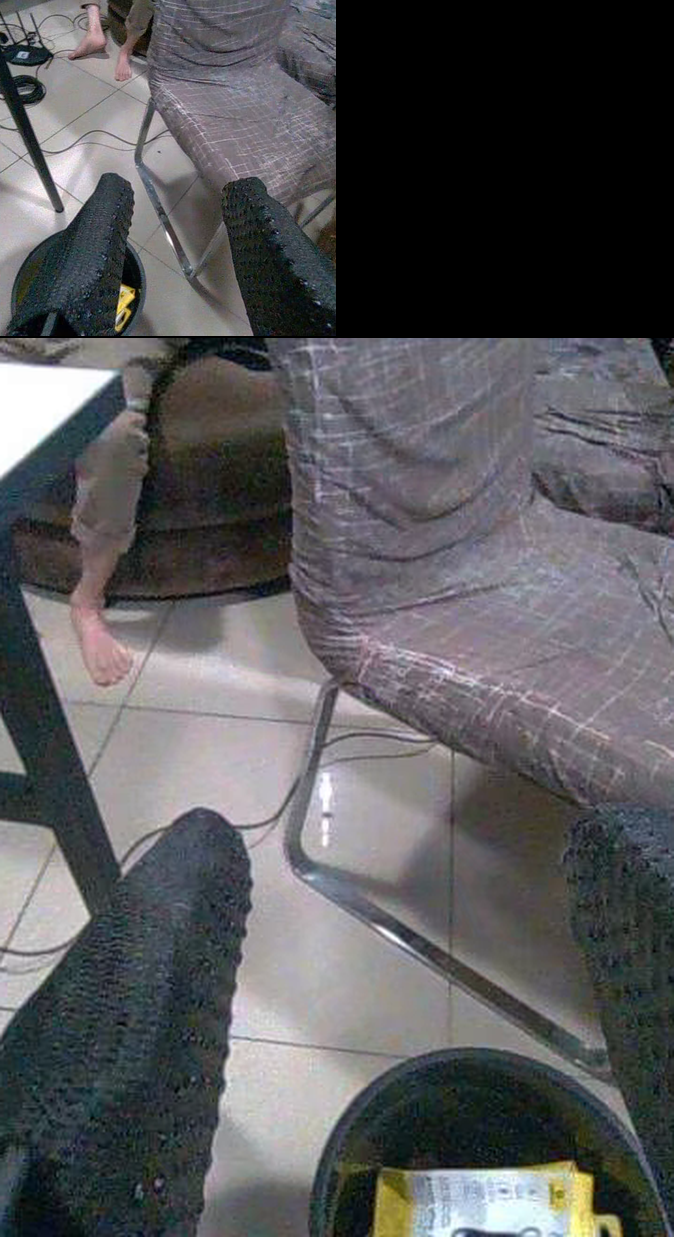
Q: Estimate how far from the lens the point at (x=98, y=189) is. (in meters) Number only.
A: 0.088
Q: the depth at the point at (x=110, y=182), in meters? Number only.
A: 0.093
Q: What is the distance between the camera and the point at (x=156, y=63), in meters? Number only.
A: 0.668
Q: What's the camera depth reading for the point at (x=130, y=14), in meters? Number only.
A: 1.113
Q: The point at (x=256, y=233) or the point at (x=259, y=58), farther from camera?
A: point at (x=259, y=58)
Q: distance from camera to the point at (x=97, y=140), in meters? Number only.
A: 1.057
